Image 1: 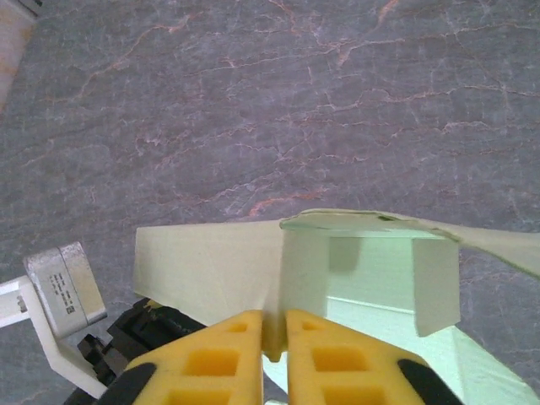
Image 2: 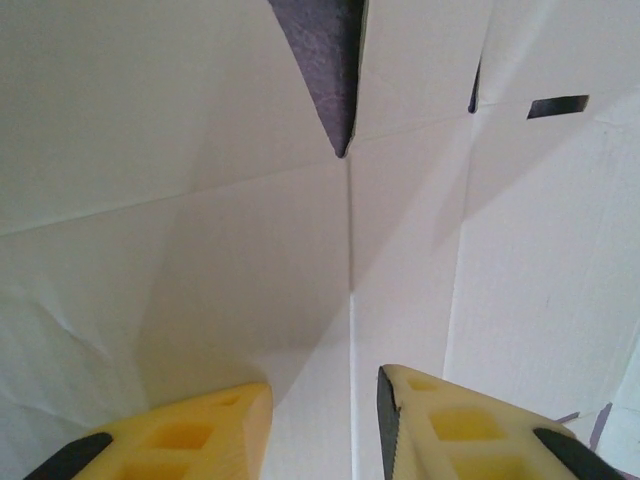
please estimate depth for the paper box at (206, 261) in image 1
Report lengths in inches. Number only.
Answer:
5.3
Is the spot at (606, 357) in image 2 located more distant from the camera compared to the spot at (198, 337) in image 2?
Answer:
Yes
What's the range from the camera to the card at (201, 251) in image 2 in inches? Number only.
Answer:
2.8
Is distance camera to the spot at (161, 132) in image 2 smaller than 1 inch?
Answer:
No
